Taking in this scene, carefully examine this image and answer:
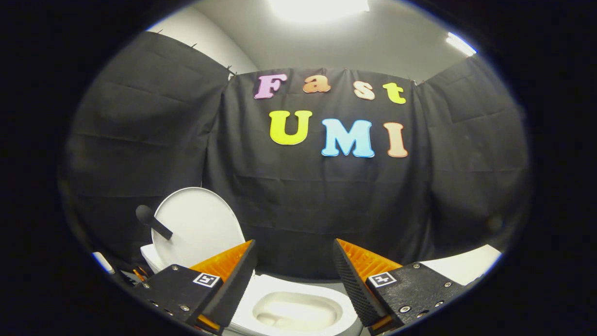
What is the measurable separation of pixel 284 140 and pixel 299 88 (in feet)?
2.037

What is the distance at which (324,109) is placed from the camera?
1175 millimetres

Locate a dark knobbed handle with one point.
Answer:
(152, 221)

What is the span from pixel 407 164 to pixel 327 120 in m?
0.711

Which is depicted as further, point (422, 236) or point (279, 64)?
point (279, 64)

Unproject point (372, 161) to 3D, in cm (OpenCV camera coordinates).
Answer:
(50.8, -5.3, 101.9)

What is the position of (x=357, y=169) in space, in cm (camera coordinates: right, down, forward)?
(40.1, 0.3, 102.4)

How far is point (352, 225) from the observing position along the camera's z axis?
3.134 feet

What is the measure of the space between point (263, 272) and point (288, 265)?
0.234 meters

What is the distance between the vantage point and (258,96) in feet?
4.316

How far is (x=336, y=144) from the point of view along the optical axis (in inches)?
42.75

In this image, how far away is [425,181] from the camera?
889mm

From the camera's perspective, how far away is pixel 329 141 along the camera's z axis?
1096mm

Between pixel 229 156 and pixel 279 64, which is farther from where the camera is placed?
pixel 279 64

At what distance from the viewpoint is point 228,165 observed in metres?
1.142

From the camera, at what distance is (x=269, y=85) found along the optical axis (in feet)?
4.374

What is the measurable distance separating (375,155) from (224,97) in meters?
1.468
